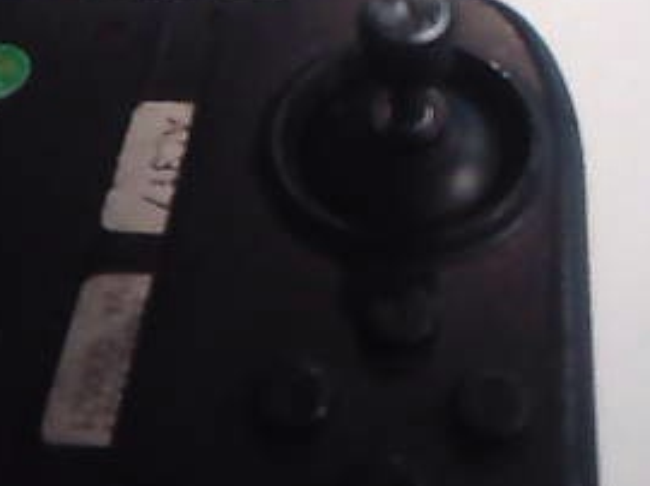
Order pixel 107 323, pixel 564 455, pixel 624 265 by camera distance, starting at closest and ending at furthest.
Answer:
pixel 564 455 → pixel 107 323 → pixel 624 265

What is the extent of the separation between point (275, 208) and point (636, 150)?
0.238ft

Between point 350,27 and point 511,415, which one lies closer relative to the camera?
point 511,415

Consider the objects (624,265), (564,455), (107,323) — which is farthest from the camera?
(624,265)

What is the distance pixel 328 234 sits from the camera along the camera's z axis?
0.376 ft

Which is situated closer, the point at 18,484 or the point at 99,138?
the point at 18,484

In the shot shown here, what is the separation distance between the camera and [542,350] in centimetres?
10.7

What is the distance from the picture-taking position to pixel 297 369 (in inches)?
4.18

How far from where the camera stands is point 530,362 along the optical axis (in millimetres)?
106

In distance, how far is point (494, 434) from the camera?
101 millimetres

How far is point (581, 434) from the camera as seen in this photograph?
0.338ft

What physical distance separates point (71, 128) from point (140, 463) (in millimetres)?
49

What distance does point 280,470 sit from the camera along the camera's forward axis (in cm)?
10.2

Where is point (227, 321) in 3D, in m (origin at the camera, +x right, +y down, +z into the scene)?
(-0.010, 0.008, 0.112)

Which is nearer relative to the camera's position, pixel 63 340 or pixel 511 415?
pixel 511 415

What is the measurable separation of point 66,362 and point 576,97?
9.2 centimetres

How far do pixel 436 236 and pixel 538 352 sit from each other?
1.6cm

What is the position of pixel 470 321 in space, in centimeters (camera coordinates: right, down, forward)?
(1.4, 0.8, 10.8)

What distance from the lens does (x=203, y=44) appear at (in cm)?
14.4

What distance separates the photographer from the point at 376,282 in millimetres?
111

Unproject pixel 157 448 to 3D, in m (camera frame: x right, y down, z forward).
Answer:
(-0.015, 0.019, 0.107)
